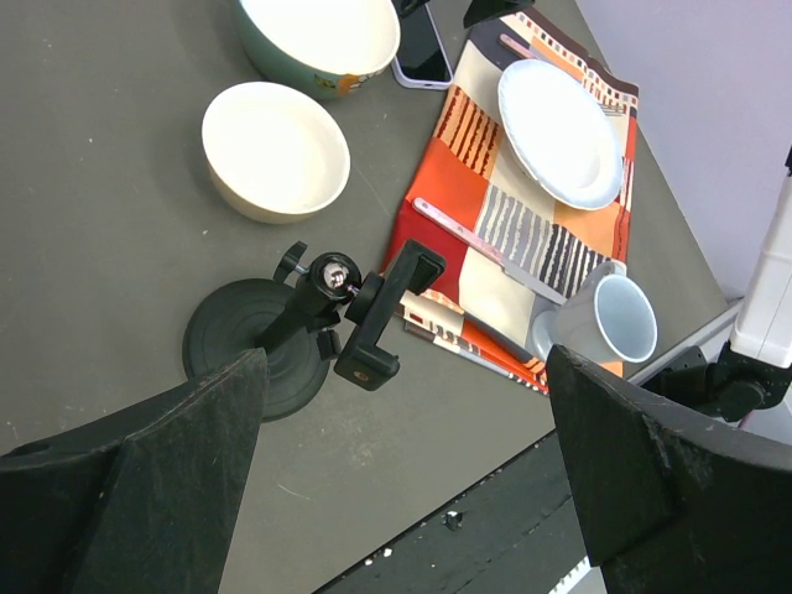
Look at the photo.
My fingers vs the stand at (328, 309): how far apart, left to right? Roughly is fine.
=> 4 cm left.
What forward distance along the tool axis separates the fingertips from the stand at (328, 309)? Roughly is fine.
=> 7 cm.
